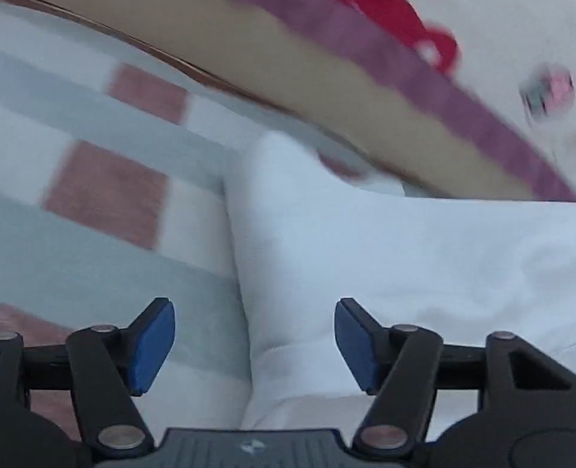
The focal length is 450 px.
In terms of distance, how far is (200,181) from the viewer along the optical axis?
1.016ft

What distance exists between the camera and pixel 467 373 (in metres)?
0.100

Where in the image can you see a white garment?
[424,265]

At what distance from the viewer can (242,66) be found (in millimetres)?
418

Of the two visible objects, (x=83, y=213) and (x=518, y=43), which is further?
(x=518, y=43)

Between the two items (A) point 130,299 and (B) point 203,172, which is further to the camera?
(B) point 203,172

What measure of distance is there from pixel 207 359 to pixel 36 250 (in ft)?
0.337

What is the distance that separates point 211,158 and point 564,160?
47.1 cm

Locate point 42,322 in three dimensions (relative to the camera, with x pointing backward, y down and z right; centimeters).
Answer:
(-18.3, 4.1, -11.0)

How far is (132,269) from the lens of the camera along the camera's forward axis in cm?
23.2

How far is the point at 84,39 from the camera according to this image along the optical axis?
34.2cm

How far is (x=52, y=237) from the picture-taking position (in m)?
0.213

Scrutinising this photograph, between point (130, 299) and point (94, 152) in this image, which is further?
point (94, 152)

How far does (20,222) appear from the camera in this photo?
0.206 meters

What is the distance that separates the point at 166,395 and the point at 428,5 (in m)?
0.395

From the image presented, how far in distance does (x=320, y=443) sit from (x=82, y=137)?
0.867 ft

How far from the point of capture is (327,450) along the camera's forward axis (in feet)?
0.205

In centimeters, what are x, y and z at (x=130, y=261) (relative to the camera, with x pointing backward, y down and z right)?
(-23.4, 1.5, -8.4)
